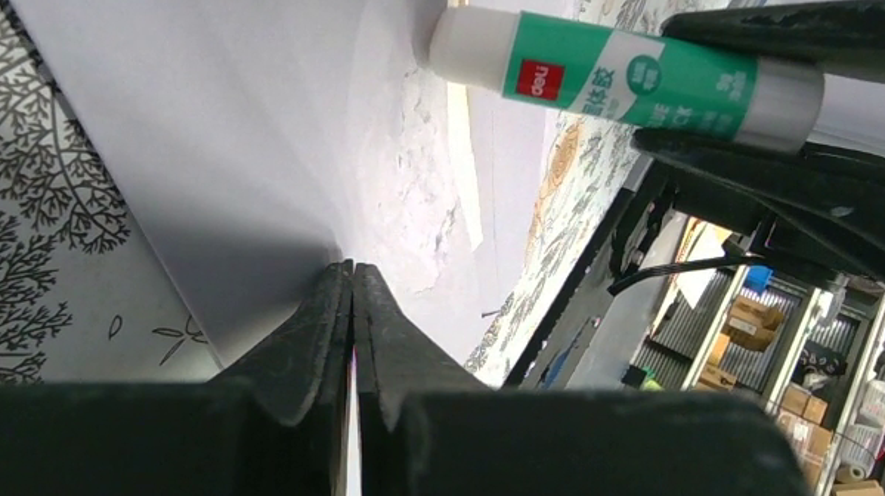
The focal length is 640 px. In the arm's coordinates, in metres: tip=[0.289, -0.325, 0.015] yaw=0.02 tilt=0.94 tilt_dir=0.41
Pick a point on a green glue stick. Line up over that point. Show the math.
Green glue stick: at (650, 81)
Where the gripper would land: (333, 266)
Offset right in the image: about 0.040 m
Offset up in the image: about 0.047 m
Image right, in the arm's axes = (cos(yaw), sin(yaw)) = (cos(0.02), sin(0.02)) = (1.000, 0.020)
Image up, in the arm's axes = (-sin(yaw), cos(yaw)) = (-0.020, 1.000)
Move = offset right * image right + offset up * image up = 0.040 * (1.000, 0.020) + 0.047 * (-0.020, 1.000) = (0.039, 0.048) m
Goal = tip + move = (0.289, -0.325) + (0.039, 0.048) = (0.328, -0.277) m
Distance to move = sqrt(0.039^2 + 0.048^2) = 0.062 m
Lined up already (within 0.02 m)? 0.062 >= 0.02, so no
